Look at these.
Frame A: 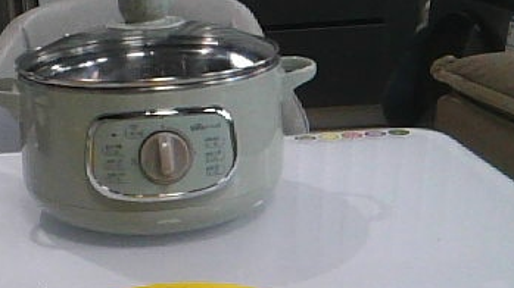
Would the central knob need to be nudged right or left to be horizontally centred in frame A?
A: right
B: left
A
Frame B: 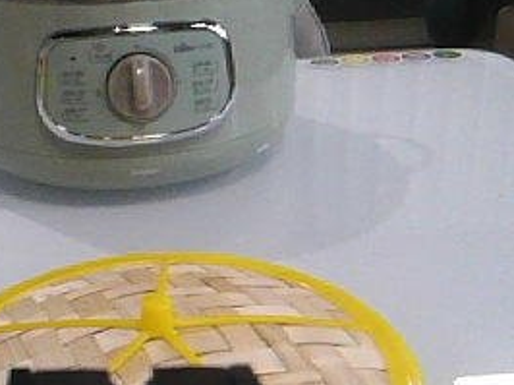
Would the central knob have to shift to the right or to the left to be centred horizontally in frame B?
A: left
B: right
B
